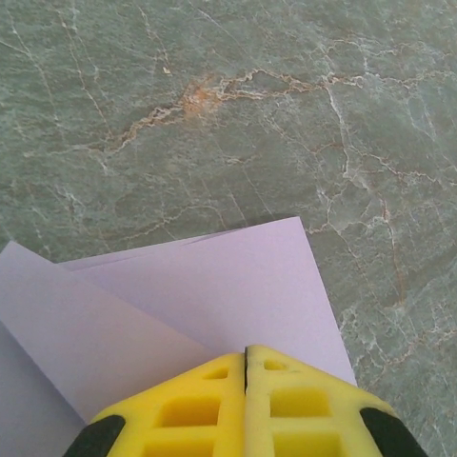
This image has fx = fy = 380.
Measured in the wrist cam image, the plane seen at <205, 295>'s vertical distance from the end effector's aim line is 1.4 cm up.
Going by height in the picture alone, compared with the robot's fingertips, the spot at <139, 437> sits lower.
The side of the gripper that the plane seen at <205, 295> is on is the left.
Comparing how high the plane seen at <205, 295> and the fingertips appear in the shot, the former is higher.
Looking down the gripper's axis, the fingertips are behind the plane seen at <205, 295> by 1.1 cm.
